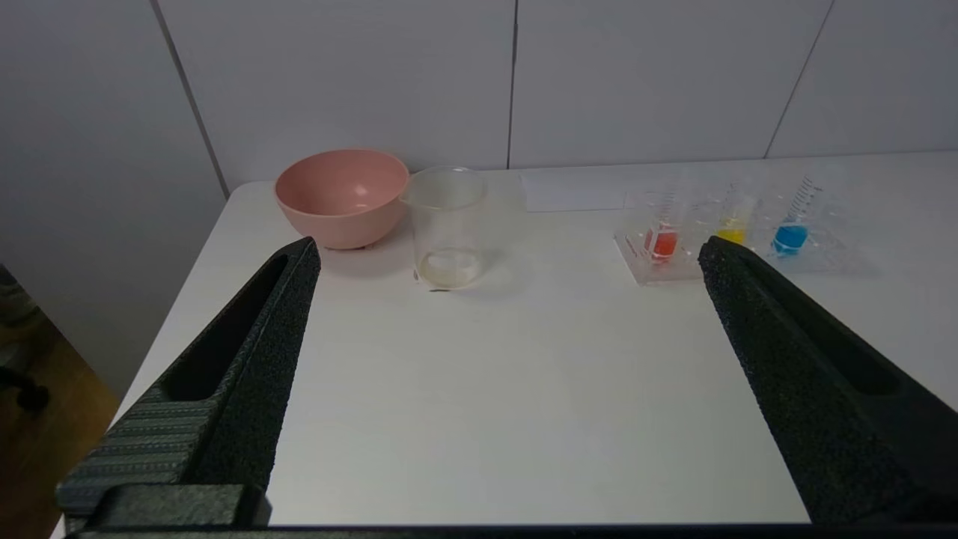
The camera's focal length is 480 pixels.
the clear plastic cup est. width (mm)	67
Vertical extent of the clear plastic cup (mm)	98
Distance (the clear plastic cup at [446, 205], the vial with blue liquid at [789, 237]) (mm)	365
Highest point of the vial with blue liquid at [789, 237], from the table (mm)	96
